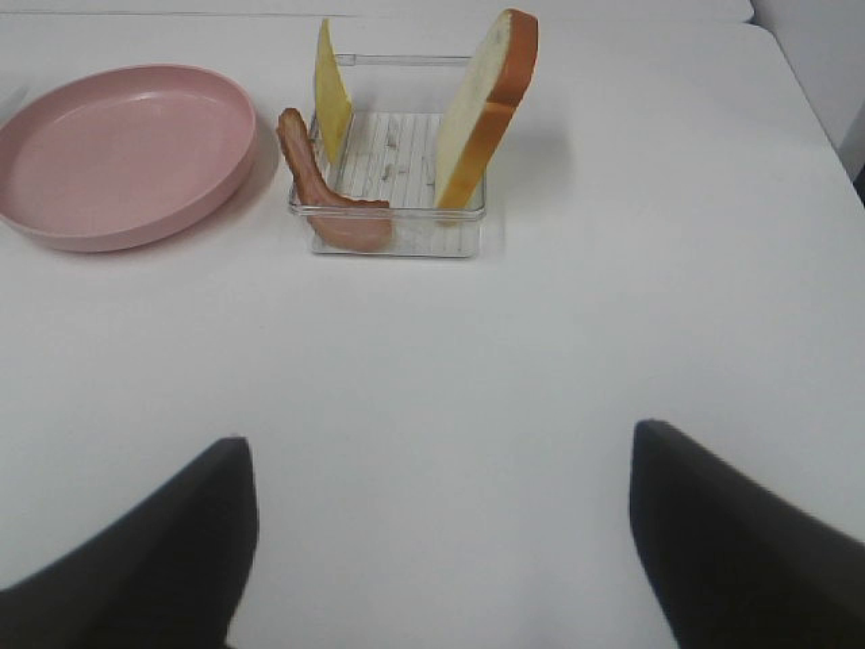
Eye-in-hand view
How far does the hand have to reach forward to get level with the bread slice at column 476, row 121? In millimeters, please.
~343 millimeters
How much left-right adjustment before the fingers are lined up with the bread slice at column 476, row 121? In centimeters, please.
3.5 centimeters right
